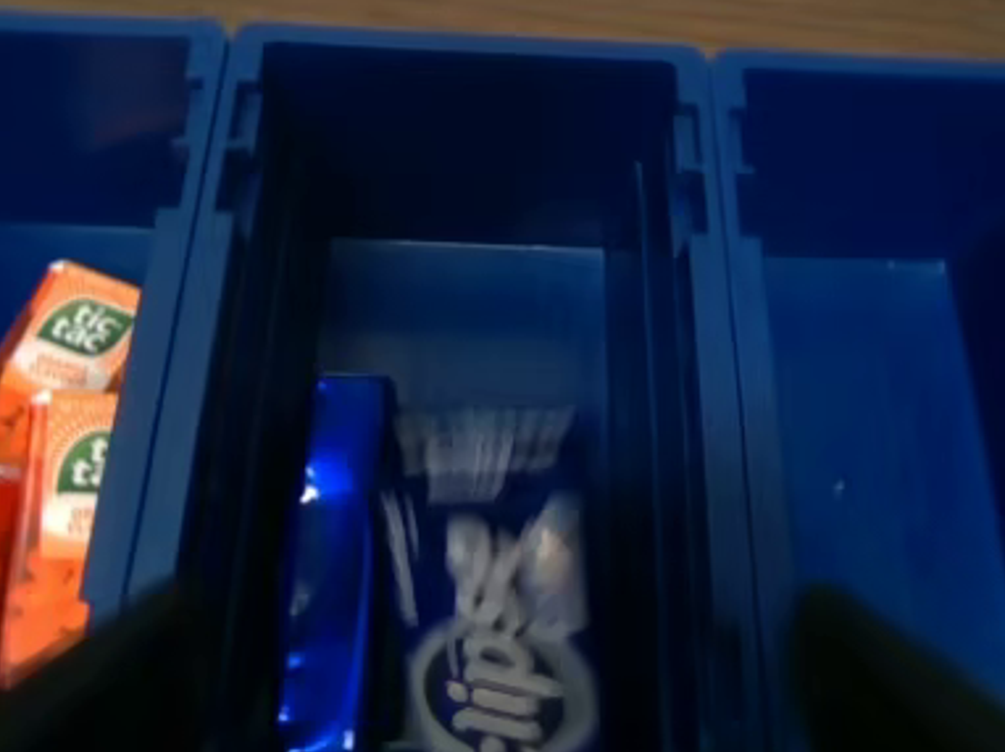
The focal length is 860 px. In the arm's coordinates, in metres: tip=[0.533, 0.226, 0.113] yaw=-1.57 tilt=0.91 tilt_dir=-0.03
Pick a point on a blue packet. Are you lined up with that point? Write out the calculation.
Blue packet: pixel (464, 624)
Where the gripper would land if lowered vertically: (495, 635)
Offset right in the picture ≈ -0.006 m
Offset up in the picture ≈ 0.002 m
Picture right, in the arm's axes = (cos(yaw), sin(yaw)) = (cos(-1.57), sin(-1.57)) = (0.001, -1.000)
Picture up, in the arm's axes = (-sin(yaw), cos(yaw)) = (1.000, 0.001)
Move = offset right × picture right + offset up × picture up = -0.006 × (0.001, -1.000) + 0.002 × (1.000, 0.001) = (0.002, 0.006) m
Target = tip + move = (0.533, 0.226) + (0.002, 0.006) = (0.535, 0.232) m
Length of the move = √(0.002² + 0.006²) = 0.006 m
Lined up (within 0.02 m)? 0.006 < 0.02, so yes
